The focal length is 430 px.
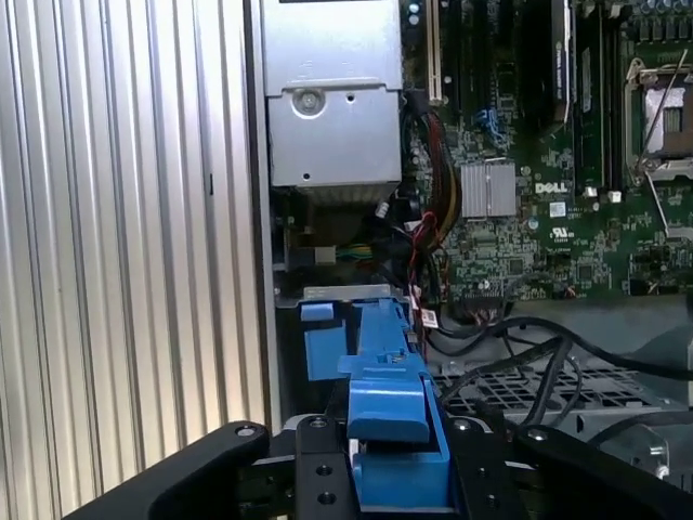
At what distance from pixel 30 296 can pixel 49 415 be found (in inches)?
4.24

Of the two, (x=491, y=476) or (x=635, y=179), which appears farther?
(x=635, y=179)

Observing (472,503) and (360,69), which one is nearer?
(472,503)

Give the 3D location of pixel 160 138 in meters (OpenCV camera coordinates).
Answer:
(-0.159, -0.110, 0.367)

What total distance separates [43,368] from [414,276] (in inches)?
13.21

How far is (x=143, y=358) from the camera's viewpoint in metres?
0.372

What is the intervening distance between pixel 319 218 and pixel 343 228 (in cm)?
2.1

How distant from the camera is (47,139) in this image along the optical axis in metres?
0.366

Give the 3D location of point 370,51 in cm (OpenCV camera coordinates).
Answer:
(1.2, -10.2, 20.2)

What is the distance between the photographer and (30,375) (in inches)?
14.75

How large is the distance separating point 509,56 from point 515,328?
225 mm

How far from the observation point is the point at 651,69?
342 mm

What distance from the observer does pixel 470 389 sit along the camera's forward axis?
0.331m

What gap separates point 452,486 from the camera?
0.093 meters

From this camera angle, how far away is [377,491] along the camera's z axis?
3.83 inches

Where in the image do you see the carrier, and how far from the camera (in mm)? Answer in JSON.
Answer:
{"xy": [390, 401], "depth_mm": 104}

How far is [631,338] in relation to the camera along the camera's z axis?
1.211 feet

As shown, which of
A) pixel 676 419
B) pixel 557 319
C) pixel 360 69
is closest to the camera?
pixel 360 69
